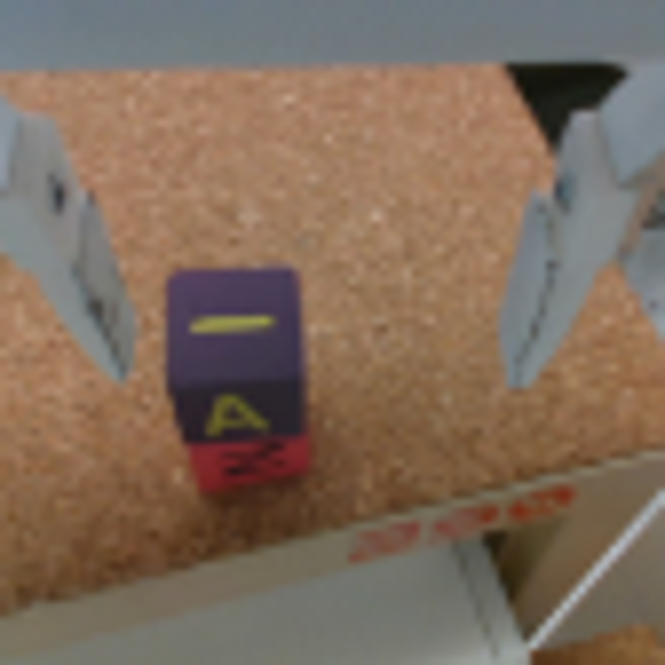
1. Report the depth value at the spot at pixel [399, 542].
27.6 cm
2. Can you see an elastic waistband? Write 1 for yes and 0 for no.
0
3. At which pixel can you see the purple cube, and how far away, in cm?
[241, 368], 20.1 cm
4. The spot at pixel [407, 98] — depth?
35.6 cm
